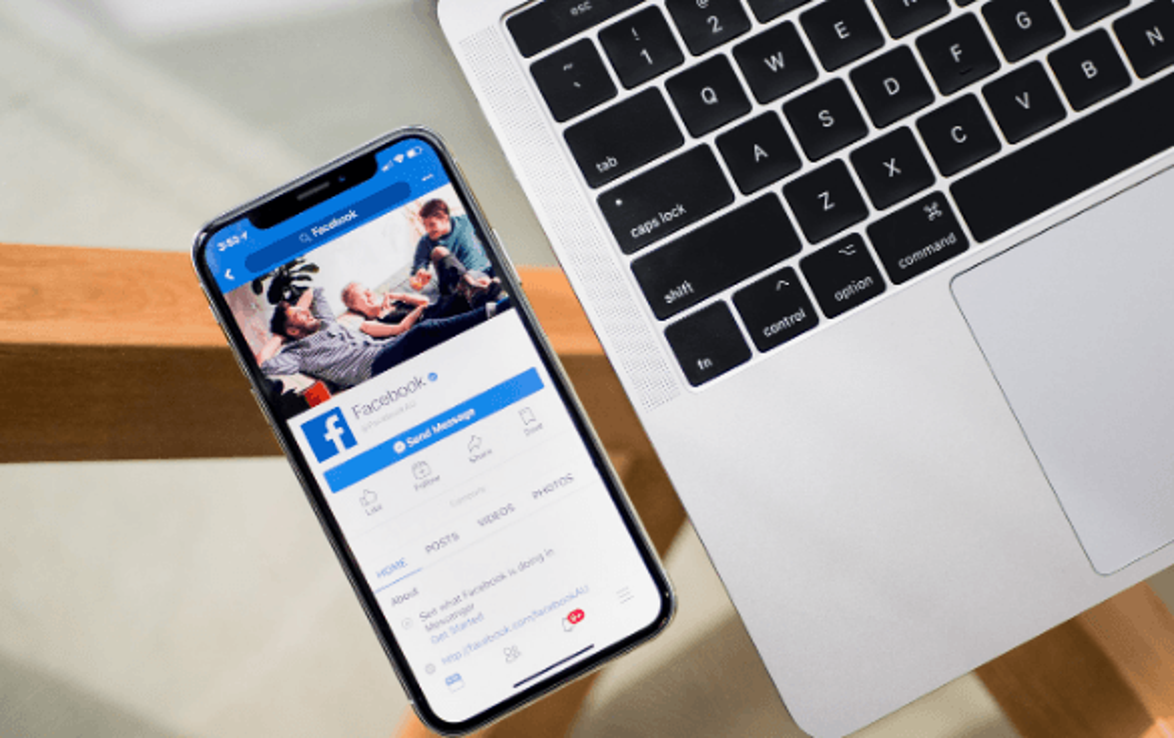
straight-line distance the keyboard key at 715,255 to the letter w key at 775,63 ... 5 centimetres
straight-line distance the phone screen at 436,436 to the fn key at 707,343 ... 7 centimetres
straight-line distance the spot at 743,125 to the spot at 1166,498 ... 14 centimetres
